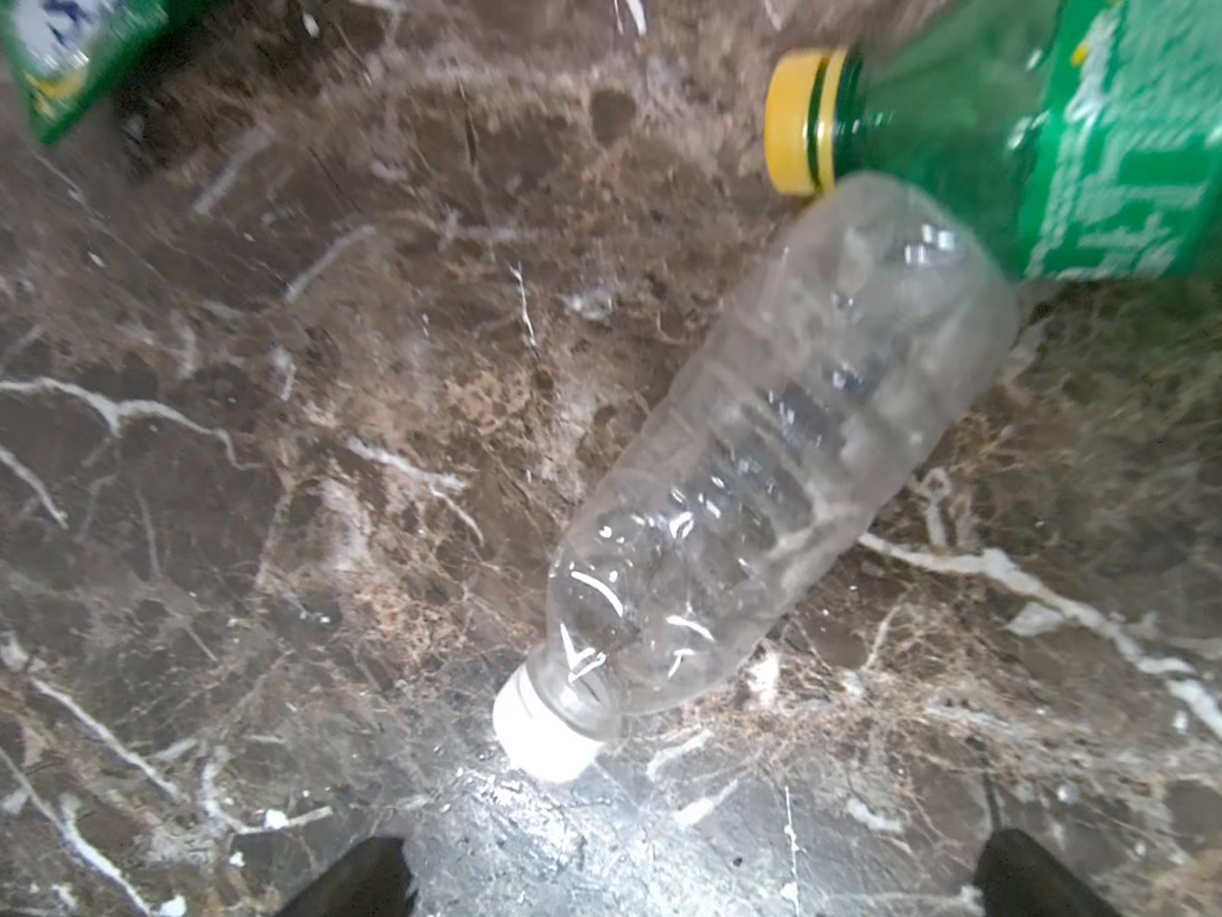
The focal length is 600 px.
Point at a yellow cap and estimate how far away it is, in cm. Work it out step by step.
Position in the image: (809, 72)
Opposite edges: (765, 117), (834, 124)
Size in the image = sqrt((834 - 765)^2 + (124 - 117)^2) = 69 px
Real size ≈ 1.8 cm
Depth = focal length * real size / size in the image = 600 * 1.8 / 69 = 15.7 cm
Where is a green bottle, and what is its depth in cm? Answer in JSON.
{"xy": [1133, 138], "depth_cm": 10.8}
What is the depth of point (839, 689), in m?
0.171
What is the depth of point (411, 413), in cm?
20.1
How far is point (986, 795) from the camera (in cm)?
16.3
